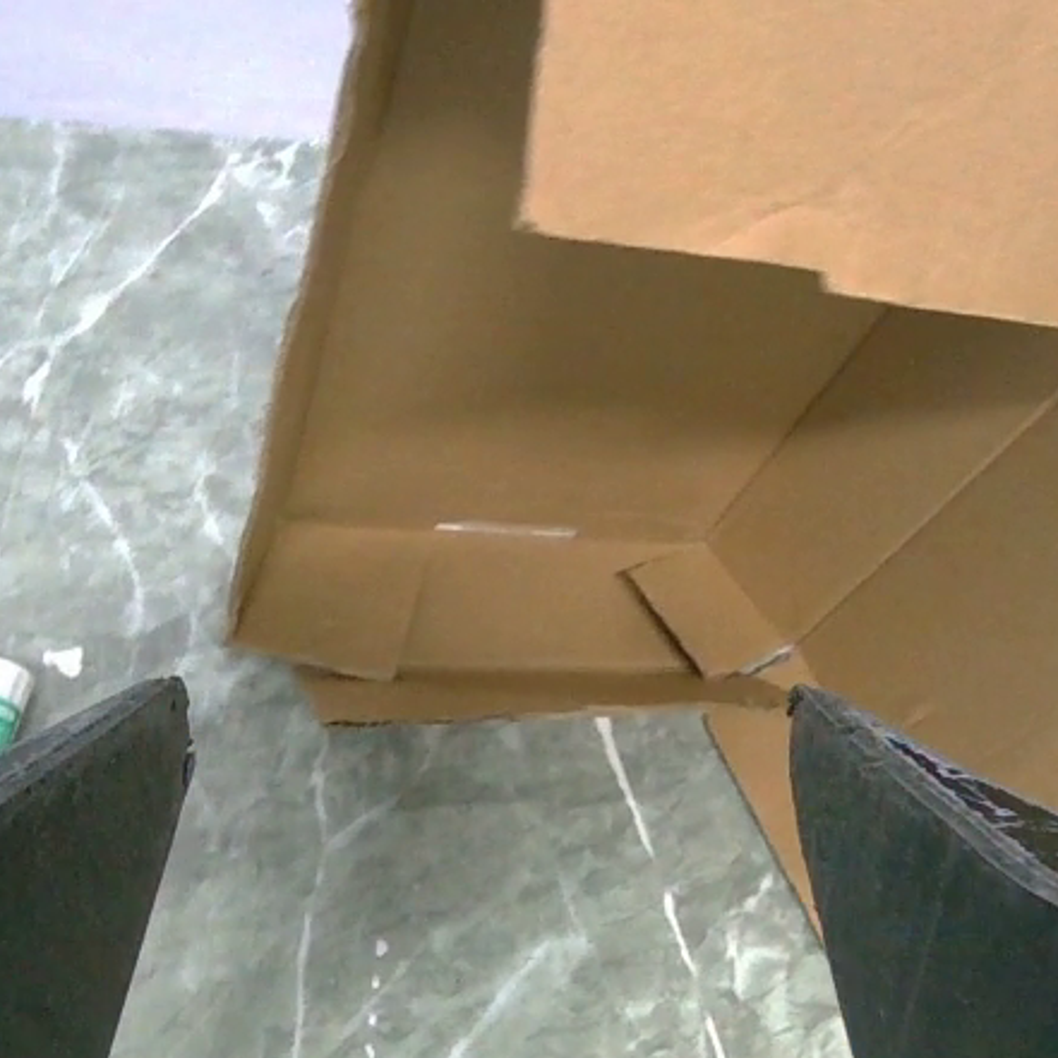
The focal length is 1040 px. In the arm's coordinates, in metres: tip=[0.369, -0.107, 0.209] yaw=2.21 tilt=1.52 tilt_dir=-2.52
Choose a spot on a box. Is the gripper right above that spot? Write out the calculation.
Box: pixel (802, 385)
Where the gripper would land: (290, 1019)
Error right in the picture: about 0.137 m
Error up in the picture: about 0.202 m
Picture right, in the arm's axes = (cos(yaw), sin(yaw)) = (cos(2.21), sin(2.21)) = (-0.597, 0.803)
Picture up, in the arm's axes = (-sin(yaw), cos(yaw)) = (-0.803, -0.597)
Move = error right * picture right + error up * picture up = 0.137 * (-0.597, 0.803) + 0.202 * (-0.803, -0.597) = (-0.244, -0.011) m
New position = tip + move = (0.369, -0.107) + (-0.244, -0.011) = (0.125, -0.118) m
Distance to move = sqrt((-0.244)^2 + (-0.011)^2) = 0.244 m
Lined up (within 0.02 m)? 0.244 >= 0.02, so no
